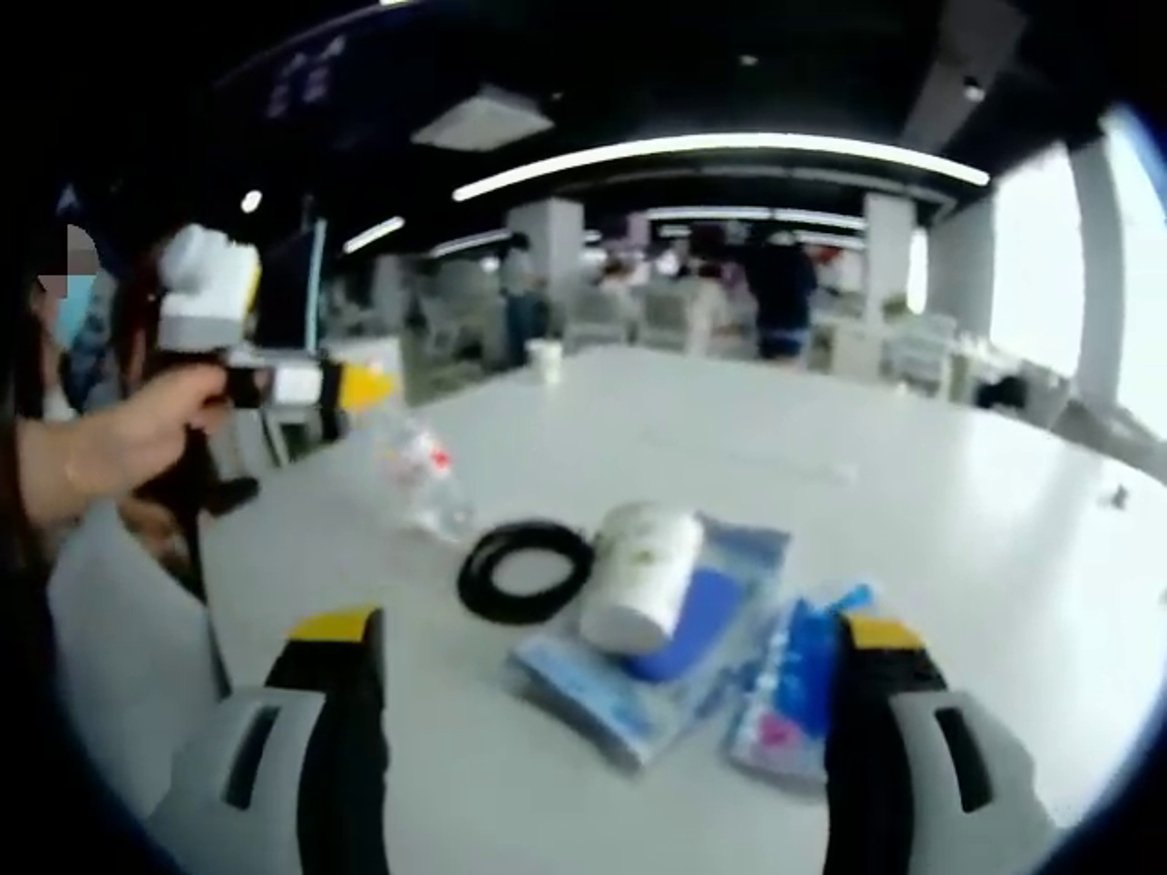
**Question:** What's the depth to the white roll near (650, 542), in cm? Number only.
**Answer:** 22.1

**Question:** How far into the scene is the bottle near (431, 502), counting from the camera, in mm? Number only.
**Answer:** 316

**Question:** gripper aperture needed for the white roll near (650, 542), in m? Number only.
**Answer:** 0.056

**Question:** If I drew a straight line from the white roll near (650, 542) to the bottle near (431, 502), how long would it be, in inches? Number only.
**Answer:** 7.9

